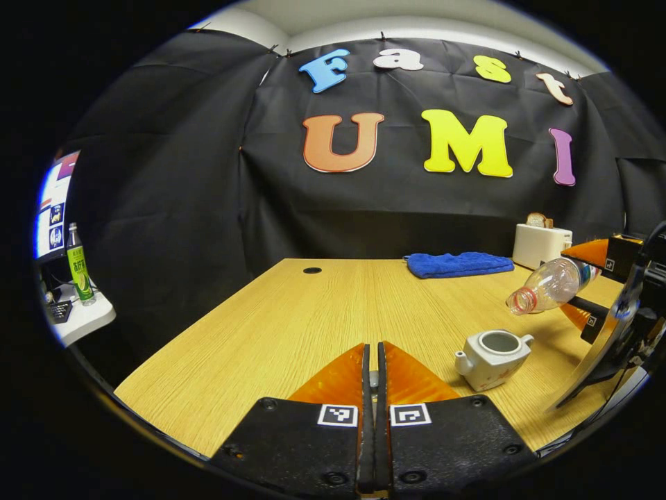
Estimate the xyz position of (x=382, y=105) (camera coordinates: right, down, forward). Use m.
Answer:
(0.157, -0.637, 0.670)

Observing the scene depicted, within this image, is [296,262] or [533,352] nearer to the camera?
[533,352]

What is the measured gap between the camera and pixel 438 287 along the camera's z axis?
1.519 feet

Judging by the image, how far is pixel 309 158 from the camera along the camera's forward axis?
0.740 m

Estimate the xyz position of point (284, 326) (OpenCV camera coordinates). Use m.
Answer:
(-0.081, 0.135, 0.330)

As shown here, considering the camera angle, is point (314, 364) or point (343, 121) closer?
point (314, 364)

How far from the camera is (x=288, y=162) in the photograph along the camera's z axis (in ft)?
2.459

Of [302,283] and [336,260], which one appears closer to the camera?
[302,283]

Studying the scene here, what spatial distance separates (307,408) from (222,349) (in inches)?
9.94

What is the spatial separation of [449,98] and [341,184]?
1.933 feet

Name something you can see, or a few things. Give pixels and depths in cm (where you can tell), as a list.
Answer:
- blue towel (458, 264): 53.6 cm
- wooden table (294, 326): 32.9 cm
- teapot (494, 349)
- white toaster (541, 244): 44.0 cm

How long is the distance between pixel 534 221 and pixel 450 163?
1.229 ft

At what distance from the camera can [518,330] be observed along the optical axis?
235mm

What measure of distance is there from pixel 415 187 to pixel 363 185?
17.3cm

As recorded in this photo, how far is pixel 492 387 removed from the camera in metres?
0.143

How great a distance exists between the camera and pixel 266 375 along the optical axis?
0.689 ft

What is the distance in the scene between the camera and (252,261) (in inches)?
32.85

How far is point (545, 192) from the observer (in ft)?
1.714
